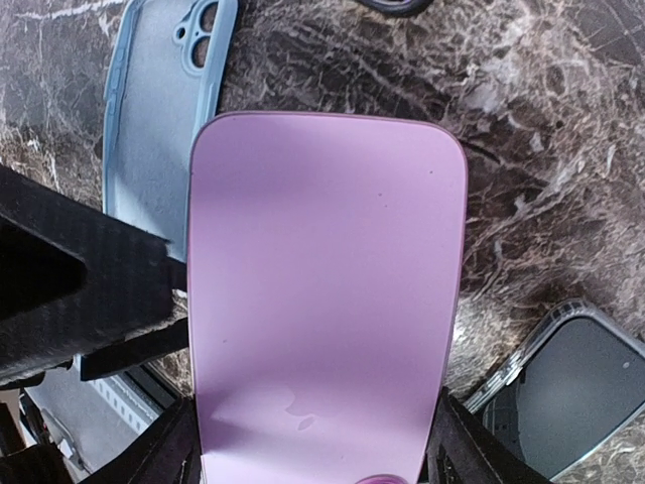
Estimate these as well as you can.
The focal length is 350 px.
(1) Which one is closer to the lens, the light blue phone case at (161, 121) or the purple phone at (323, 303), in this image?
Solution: the purple phone
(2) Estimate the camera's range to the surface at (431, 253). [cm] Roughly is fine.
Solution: 8 cm
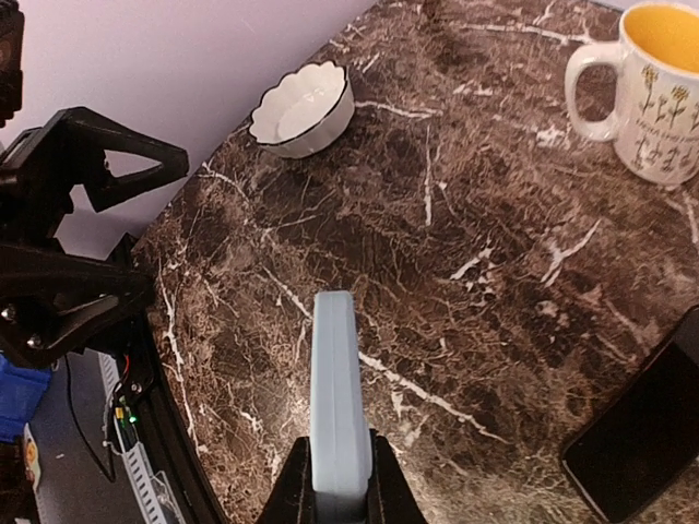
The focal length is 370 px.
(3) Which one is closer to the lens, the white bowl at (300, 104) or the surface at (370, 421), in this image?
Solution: the surface at (370, 421)
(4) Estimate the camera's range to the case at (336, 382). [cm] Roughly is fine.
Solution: 9 cm
